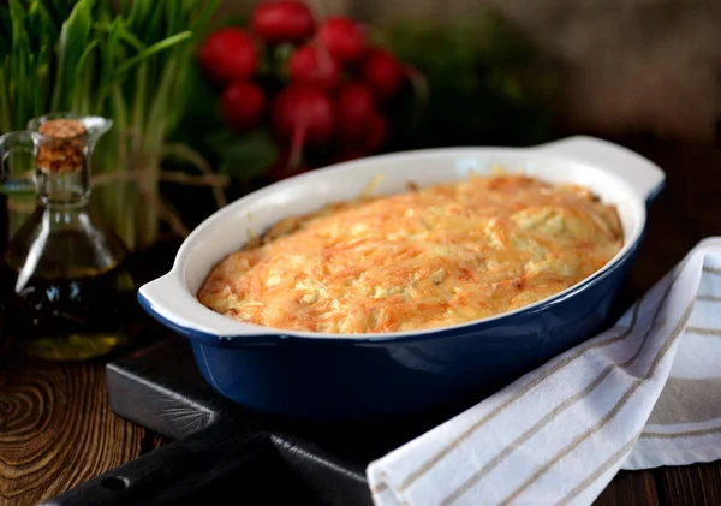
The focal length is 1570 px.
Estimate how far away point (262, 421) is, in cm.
75.1
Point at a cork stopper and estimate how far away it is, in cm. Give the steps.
Pixel: (61, 146)
Edges: (53, 171), (70, 119)
Span in the image = √((70 - 53)² + (171 - 119)²) = 55 px
Physical span ≈ 2.8 cm
Depth = focal length · physical span / span in the image = 1570 · 2.8 / 55 = 79.9 cm
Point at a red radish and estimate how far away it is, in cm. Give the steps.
Pixel: (303, 114)
Edges: (275, 99), (332, 132)
Span in the image = √((332 - 275)² + (132 - 99)²) = 66 px
Physical span ≈ 4.5 cm
Depth = focal length · physical span / span in the image = 1570 · 4.5 / 66 = 107.0 cm
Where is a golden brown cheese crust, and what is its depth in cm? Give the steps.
Pixel: (418, 259)
Edges: (198, 295), (620, 226)
Span in the image = √((620 - 198)² + (295 - 226)²) = 428 px
Physical span ≈ 21.9 cm
Depth = focal length · physical span / span in the image = 1570 · 21.9 / 428 = 80.3 cm
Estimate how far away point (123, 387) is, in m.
0.805
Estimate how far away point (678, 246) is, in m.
1.018
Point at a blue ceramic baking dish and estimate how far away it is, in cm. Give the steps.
Pixel: (398, 353)
Edges: (192, 346), (643, 227)
Span in the image = √((643 - 192)² + (346 - 227)²) = 466 px
Physical span ≈ 22.0 cm
Depth = focal length · physical span / span in the image = 1570 · 22.0 / 466 = 74.1 cm
